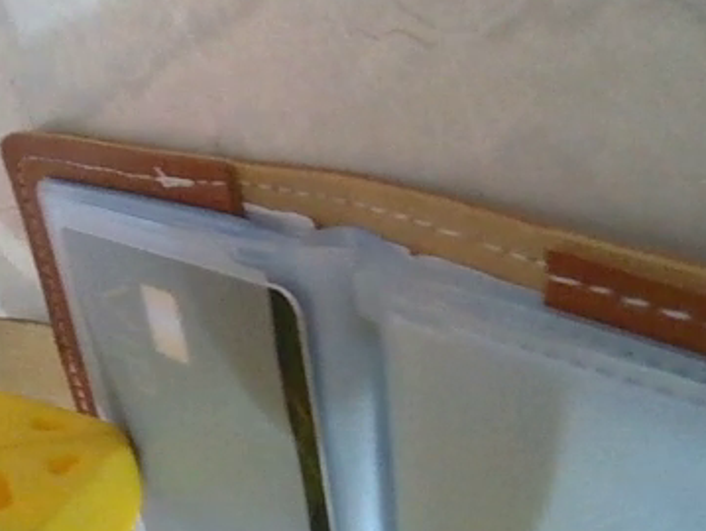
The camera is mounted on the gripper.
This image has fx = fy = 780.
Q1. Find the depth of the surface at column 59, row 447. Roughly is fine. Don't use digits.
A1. Twelve centimetres

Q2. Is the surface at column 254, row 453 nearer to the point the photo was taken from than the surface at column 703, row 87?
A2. No

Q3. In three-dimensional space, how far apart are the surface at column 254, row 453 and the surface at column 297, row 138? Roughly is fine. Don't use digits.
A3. Four centimetres

